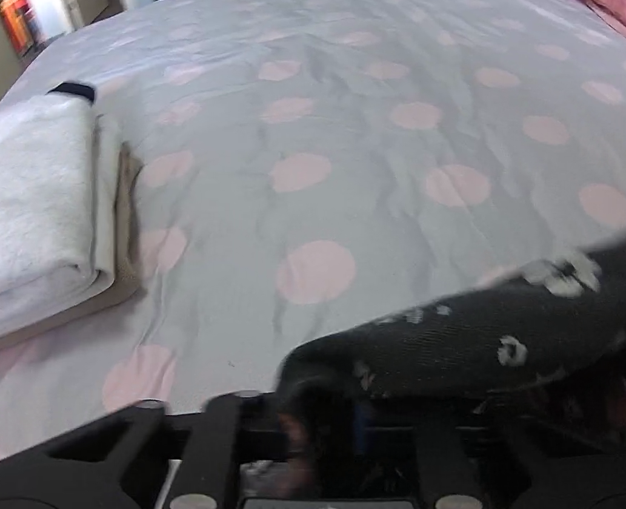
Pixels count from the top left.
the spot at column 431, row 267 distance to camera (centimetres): 39.0
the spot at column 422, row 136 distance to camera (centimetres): 52.3
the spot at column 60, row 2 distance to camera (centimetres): 269.6
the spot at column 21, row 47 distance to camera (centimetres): 285.8
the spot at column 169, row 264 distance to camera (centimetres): 43.7
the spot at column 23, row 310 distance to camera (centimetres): 33.5
